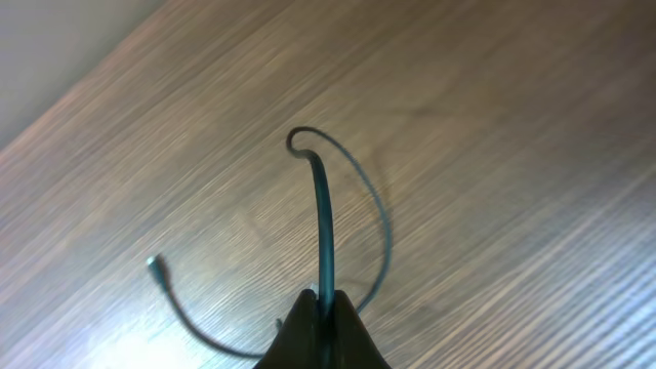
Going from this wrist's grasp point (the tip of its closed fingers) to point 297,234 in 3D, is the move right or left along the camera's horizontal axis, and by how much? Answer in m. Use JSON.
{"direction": "left", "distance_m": 0.027}

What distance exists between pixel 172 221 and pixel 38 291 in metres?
0.185

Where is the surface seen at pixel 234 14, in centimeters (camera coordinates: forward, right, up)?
(40.4, -11.1, 20.7)

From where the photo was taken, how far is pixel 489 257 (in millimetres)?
296

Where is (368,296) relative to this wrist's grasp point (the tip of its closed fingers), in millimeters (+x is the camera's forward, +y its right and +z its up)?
(215, 41, -70)

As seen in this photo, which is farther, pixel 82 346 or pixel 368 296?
pixel 82 346

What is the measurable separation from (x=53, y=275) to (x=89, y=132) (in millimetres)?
174

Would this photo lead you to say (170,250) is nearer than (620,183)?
No

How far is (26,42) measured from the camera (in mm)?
376

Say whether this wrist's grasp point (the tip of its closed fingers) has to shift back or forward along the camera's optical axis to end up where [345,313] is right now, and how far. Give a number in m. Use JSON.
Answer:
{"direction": "back", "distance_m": 0.019}

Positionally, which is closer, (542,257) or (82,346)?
(542,257)

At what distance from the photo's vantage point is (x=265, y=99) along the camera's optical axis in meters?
0.372

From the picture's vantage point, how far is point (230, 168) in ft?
1.195

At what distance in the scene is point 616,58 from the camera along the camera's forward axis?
12.12 inches

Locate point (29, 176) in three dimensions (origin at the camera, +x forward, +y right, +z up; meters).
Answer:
(0.418, -0.376, 0.009)

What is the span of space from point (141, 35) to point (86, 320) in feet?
1.149

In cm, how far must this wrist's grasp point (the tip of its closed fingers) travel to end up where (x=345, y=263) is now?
23.0

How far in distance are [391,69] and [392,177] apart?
0.117 m

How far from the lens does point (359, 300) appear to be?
311 mm

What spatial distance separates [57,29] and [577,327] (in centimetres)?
61.2

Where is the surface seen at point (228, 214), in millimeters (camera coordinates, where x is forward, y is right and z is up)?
(354, -103, -33)

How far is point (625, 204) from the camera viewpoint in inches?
11.15

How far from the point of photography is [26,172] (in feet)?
1.379

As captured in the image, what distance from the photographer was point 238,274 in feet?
1.112

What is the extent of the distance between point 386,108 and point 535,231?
17.9 cm
